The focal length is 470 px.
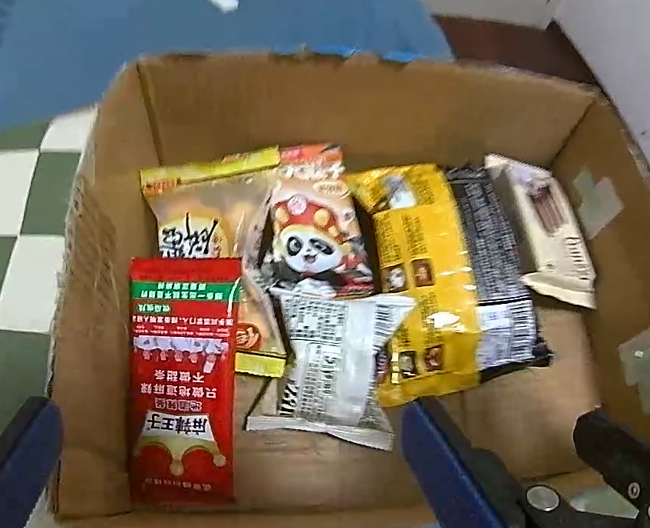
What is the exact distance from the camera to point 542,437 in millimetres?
264

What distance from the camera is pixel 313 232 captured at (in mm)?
268

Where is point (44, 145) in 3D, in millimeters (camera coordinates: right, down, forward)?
(-200, -89, 294)

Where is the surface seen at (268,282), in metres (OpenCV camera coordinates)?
(-0.030, 0.010, 0.253)

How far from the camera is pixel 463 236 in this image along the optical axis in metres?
0.277

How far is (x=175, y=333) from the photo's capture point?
0.218 m

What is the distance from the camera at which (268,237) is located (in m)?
0.258

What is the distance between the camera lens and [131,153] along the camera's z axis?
24.4 centimetres

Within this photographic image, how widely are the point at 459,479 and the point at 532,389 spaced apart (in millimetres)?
215

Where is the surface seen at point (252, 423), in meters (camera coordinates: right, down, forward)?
(-0.035, 0.082, 0.232)

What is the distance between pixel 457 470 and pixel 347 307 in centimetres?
15.0

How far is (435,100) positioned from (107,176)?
0.641 feet

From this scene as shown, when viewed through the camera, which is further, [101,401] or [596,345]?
[596,345]

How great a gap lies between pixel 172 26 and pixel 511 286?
72.4 cm

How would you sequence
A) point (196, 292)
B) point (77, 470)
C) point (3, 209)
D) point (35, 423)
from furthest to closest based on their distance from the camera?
point (3, 209), point (196, 292), point (77, 470), point (35, 423)

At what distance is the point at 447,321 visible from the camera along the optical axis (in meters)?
0.254

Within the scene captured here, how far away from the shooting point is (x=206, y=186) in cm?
24.7

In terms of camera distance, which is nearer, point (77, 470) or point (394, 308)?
point (77, 470)

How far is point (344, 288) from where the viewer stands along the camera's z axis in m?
0.273

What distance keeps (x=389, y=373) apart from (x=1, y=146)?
1.035ft

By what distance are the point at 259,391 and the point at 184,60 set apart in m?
0.184

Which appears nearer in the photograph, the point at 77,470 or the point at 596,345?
the point at 77,470

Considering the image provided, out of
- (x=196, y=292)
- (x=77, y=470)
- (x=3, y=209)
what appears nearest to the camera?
(x=77, y=470)
